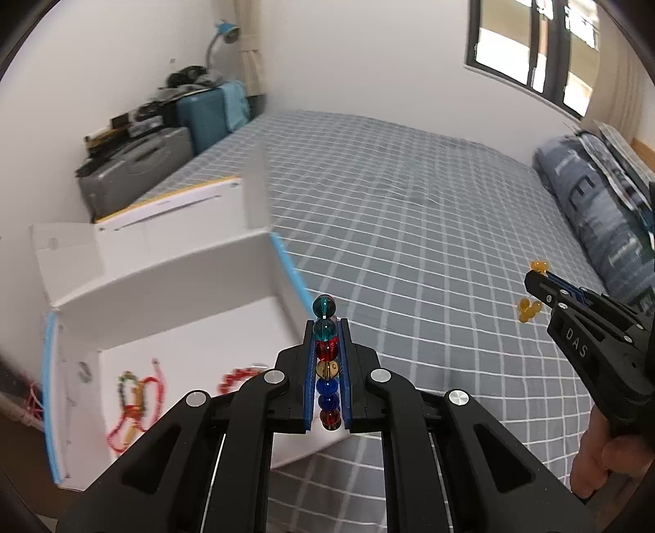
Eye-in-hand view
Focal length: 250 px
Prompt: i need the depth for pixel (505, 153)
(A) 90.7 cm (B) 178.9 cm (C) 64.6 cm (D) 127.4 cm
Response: A

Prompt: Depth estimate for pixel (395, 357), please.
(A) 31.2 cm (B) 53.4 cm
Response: A

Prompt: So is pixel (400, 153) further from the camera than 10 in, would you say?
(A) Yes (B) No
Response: A

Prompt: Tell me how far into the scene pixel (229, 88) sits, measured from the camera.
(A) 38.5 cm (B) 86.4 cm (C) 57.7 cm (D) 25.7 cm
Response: B

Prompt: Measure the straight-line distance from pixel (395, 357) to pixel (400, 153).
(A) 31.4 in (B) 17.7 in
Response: A

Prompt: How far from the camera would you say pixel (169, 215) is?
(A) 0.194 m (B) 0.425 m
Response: B

